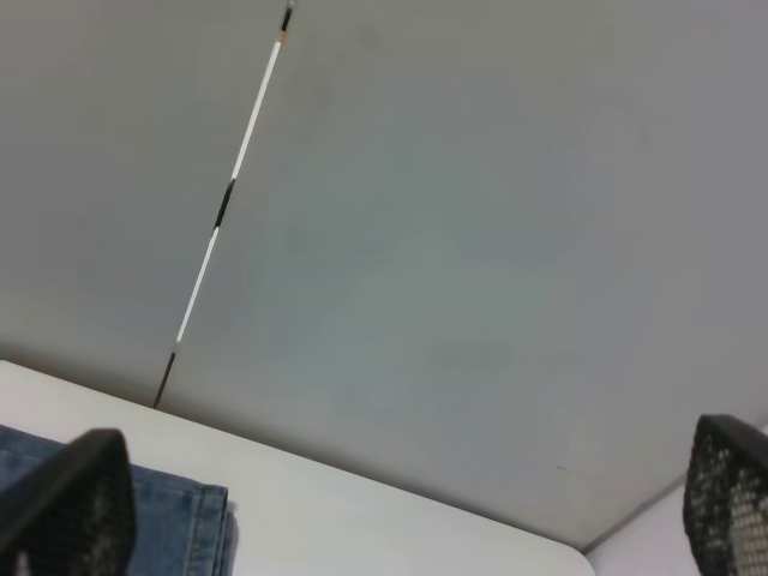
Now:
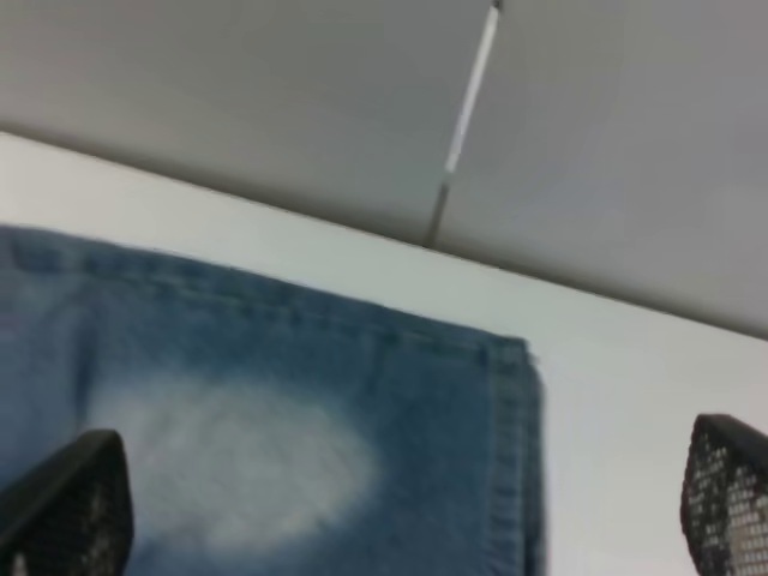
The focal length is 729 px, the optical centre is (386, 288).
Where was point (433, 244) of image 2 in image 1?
[159, 403]
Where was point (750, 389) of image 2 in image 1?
[403, 537]
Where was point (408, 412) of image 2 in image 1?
hidden
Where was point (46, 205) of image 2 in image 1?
out of view
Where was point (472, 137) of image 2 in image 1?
[196, 316]
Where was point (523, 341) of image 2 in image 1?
[224, 489]
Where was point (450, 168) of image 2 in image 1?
[178, 339]
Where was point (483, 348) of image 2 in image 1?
[188, 494]
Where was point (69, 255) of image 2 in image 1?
out of view
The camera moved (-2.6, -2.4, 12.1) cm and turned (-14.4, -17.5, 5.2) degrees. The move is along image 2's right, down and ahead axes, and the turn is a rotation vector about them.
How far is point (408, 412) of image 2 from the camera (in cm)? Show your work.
Same point in image 1: hidden, so can't triangulate
Estimated depth: about 44.2 cm
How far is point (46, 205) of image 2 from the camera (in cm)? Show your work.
Same point in image 1: out of view, so can't triangulate
Estimated depth: about 48.4 cm
